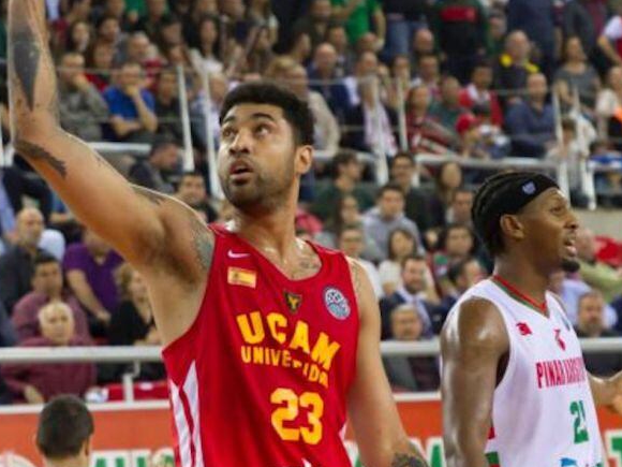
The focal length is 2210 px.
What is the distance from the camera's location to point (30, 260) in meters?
14.5

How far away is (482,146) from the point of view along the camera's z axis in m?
20.0

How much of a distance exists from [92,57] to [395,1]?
453 cm

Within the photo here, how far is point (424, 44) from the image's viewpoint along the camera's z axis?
21126 millimetres

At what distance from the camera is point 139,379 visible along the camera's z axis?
13892mm

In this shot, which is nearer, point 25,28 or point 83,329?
point 25,28

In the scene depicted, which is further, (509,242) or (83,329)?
(83,329)

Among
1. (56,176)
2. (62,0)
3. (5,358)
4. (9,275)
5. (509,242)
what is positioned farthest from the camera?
(62,0)

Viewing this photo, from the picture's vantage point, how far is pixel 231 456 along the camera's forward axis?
19.2ft

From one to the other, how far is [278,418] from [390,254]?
10.8 m

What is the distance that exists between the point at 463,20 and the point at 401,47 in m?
0.83

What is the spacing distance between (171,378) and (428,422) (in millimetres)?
7707

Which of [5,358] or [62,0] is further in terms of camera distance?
[62,0]

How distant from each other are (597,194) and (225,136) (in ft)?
48.8

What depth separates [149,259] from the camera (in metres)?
5.76

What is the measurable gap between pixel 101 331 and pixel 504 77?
8.13m

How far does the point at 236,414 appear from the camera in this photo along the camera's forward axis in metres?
5.84

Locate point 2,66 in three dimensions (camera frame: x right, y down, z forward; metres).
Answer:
(-2.55, -1.38, 18.19)

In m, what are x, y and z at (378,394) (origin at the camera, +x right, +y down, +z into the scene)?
(0.19, 0.45, 6.25)

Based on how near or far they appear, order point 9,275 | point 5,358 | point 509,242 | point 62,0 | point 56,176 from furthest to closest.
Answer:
point 62,0 > point 9,275 > point 5,358 > point 509,242 > point 56,176

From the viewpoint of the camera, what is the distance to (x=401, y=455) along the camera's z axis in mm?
6318

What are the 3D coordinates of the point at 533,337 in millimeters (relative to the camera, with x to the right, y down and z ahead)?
(759, 355, 7562)

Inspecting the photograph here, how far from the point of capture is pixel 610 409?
8118mm
